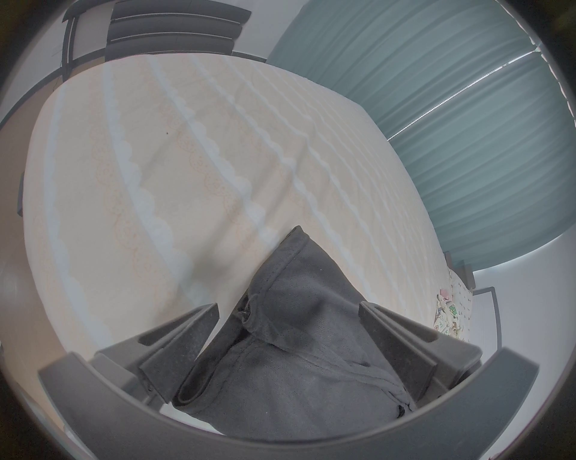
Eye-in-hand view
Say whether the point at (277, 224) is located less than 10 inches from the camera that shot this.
yes
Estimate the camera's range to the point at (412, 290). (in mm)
299 millimetres
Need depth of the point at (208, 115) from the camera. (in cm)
14.5 centimetres
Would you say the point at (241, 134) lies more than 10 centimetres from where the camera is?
yes
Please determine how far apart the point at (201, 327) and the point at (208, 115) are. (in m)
0.207 metres
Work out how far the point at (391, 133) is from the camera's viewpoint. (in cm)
106.6 centimetres
